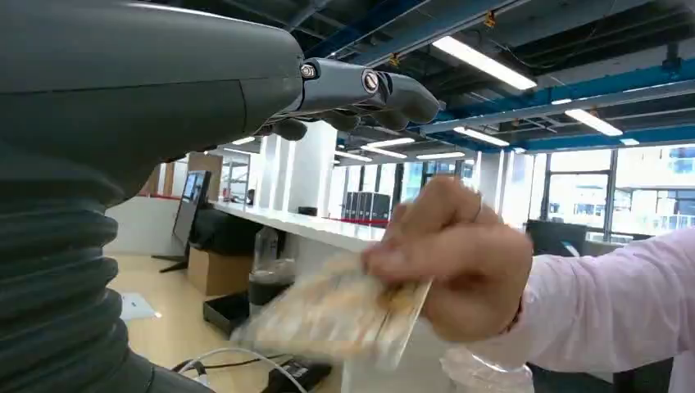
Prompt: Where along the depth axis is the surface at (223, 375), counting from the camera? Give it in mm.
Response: 545mm

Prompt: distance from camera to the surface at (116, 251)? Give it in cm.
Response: 130.8cm

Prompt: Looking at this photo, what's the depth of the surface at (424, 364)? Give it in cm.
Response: 38.8cm

